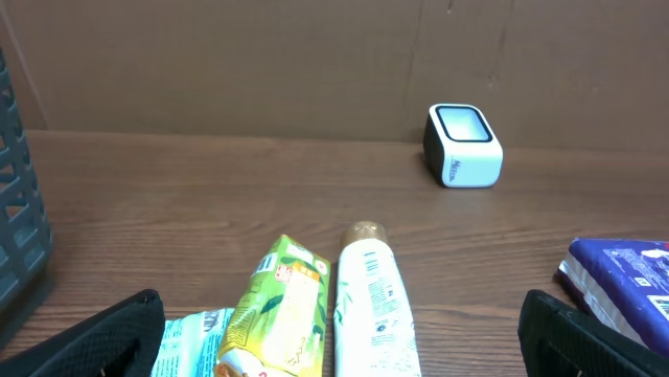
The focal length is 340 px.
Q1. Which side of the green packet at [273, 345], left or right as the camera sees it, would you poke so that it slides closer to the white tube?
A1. Left

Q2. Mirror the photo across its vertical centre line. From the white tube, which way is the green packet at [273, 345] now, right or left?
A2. Right

